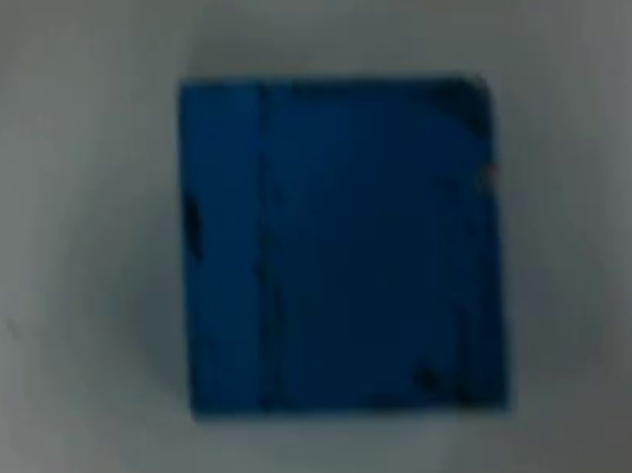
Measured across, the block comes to 5 cm.
